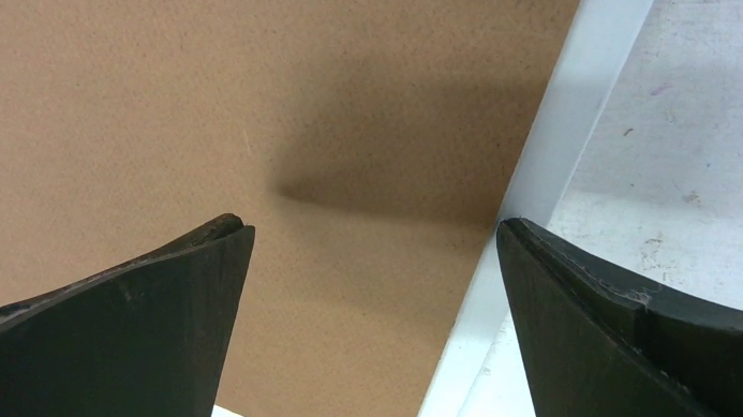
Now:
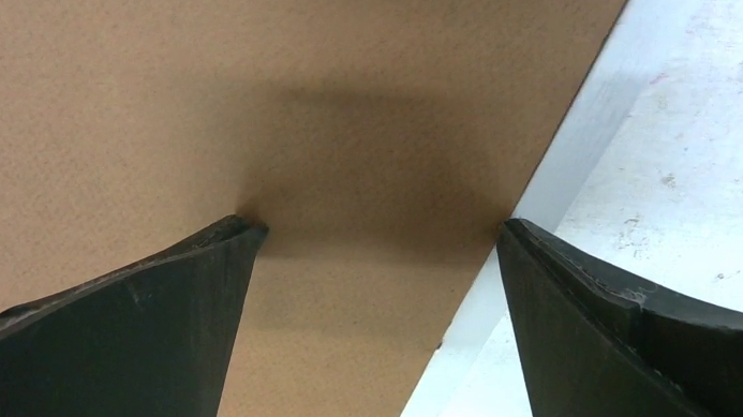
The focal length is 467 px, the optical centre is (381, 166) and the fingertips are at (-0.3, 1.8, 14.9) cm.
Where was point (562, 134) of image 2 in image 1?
[536, 138]
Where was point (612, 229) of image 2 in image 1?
[632, 249]
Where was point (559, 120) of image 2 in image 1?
[530, 121]
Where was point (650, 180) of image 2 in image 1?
[669, 198]
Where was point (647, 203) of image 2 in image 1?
[669, 222]
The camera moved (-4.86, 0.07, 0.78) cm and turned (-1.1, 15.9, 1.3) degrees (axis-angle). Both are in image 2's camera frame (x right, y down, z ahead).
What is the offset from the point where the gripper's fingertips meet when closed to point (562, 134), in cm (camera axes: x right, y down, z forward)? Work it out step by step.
Match in image 1: (536, 138)
Lens distortion: small
Corrected for the turn = (536, 138) rotated by (1.1, -15.9, -1.3) degrees = (400, 129)
Shift in x = 400 - 562 = -162 px
Pixels from centre = 400 - 381 = 19 px
Depth = (focal length · move right - pixels from centre · move ahead) / shift = (467 · (-4.86) - 19 · 0.78) / (-162) = (-2269.62 - 14.82) / (-162) = -2284.44 / (-162) = 14.1 cm
Right of the camera = (x - centre x) · depth / focal length = (562 - 381) · 14.1 / 467 = 5.5 cm
Down from the camera = (y - centre y) · depth / focal length = (134 - 166) · 14.1 / 467 = -1.0 cm
Offset = (right, down, depth) - fingertips = (5.5, -1.0, 14.1) - (-0.3, 1.8, 14.9) = (5.8, -2.8, -0.8) cm
Between the fingers? no
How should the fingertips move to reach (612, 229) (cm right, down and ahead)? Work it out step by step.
Match in image 1: (632, 249)
Lens distortion: small
Corrected for the turn = (632, 249) rotated by (1.1, -15.9, -1.3) degrees = (484, 228)
Shift in x = 484 - 612 = -128 px
Pixels from centre = 484 - 381 = 103 px
Depth = (focal length · move right - pixels from centre · move ahead) / shift = (467 · (-4.86) - 103 · 0.78) / (-128) = (-2269.62 - 80.34) / (-128) = -2349.96 / (-128) = 18.4 cm
Right of the camera = (x - centre x) · depth / focal length = (612 - 381) · 18.4 / 467 = 9.1 cm
Down from the camera = (y - centre y) · depth / focal length = (229 - 166) · 18.4 / 467 = 2.5 cm
Offset = (right, down, depth) - fingertips = (9.1, 2.5, 18.4) - (-0.3, 1.8, 14.9) = (9.4, 0.7, 3.5) cm
Between the fingers? no
